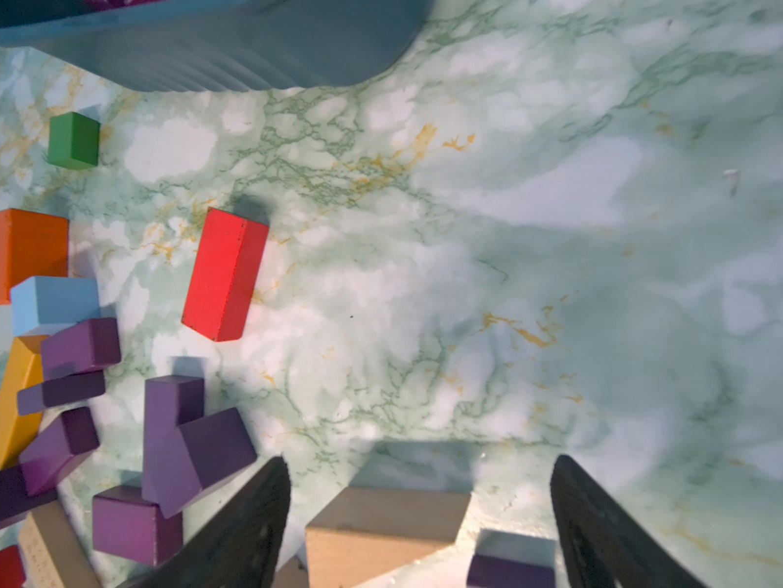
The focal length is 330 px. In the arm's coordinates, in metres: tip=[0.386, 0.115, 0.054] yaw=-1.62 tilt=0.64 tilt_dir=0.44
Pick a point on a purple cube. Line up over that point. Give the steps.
Purple cube: pixel (172, 393)
Going straight down, the gripper lands at: (447, 428)
Offset right in the image ≈ -0.146 m
Offset up in the image ≈ 0.005 m
Image right, in the arm's axes = (cos(yaw), sin(yaw)) = (cos(-1.62), sin(-1.62)) = (-0.049, -0.999)
Image up, in the arm's axes = (-sin(yaw), cos(yaw)) = (0.999, -0.049)
Move = offset right × image right + offset up × image up = -0.146 × (-0.049, -0.999) + 0.005 × (0.999, -0.049) = (0.012, 0.146) m
Target = tip + move = (0.386, 0.115) + (0.012, 0.146) = (0.398, 0.261) m
Distance to move = √(0.012² + 0.146²) = 0.146 m
Lined up before moving (within 0.02 m)? 0.146 ≥ 0.02, so no
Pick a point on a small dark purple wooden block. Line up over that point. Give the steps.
Small dark purple wooden block: pixel (81, 350)
Going straight down, the gripper lands at: (447, 428)
Offset right in the image ≈ -0.229 m
Offset up in the image ≈ 0.023 m
Image right, in the arm's axes = (cos(yaw), sin(yaw)) = (cos(-1.62), sin(-1.62)) = (-0.049, -0.999)
Image up, in the arm's axes = (-sin(yaw), cos(yaw)) = (0.999, -0.049)
Move = offset right × image right + offset up × image up = -0.229 × (-0.049, -0.999) + 0.023 × (0.999, -0.049) = (0.034, 0.228) m
Target = tip + move = (0.386, 0.115) + (0.034, 0.228) = (0.420, 0.343) m
Distance to move = √(0.034² + 0.228²) = 0.231 m
Lined up before moving (within 0.02 m)? 0.231 ≥ 0.02, so no
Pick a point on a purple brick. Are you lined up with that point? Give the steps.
Purple brick: pixel (65, 444)
Going straight down, the gripper lands at: (447, 428)
Offset right in the image ≈ -0.243 m
Offset up in the image ≈ -0.032 m
Image right, in the arm's axes = (cos(yaw), sin(yaw)) = (cos(-1.62), sin(-1.62)) = (-0.049, -0.999)
Image up, in the arm's axes = (-sin(yaw), cos(yaw)) = (0.999, -0.049)
Move = offset right × image right + offset up × image up = -0.243 × (-0.049, -0.999) + (-0.032) × (0.999, -0.049) = (-0.020, 0.244) m
Target = tip + move = (0.386, 0.115) + (-0.020, 0.244) = (0.366, 0.359) m
Distance to move = √((-0.020)² + 0.244²) = 0.245 m
Lined up (within 0.02 m)? 0.245 ≥ 0.02, so no
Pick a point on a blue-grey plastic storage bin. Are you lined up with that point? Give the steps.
Blue-grey plastic storage bin: pixel (169, 43)
Going straight down, the gripper lands at: (447, 428)
Offset right in the image ≈ -0.106 m
Offset up in the image ≈ 0.147 m
Image right, in the arm's axes = (cos(yaw), sin(yaw)) = (cos(-1.62), sin(-1.62)) = (-0.049, -0.999)
Image up, in the arm's axes = (-sin(yaw), cos(yaw)) = (0.999, -0.049)
Move = offset right × image right + offset up × image up = -0.106 × (-0.049, -0.999) + 0.147 × (0.999, -0.049) = (0.152, 0.099) m
Target = tip + move = (0.386, 0.115) + (0.152, 0.099) = (0.538, 0.214) m
Distance to move = √(0.152² + 0.099²) = 0.181 m
Lined up (within 0.02 m)? 0.181 ≥ 0.02, so no
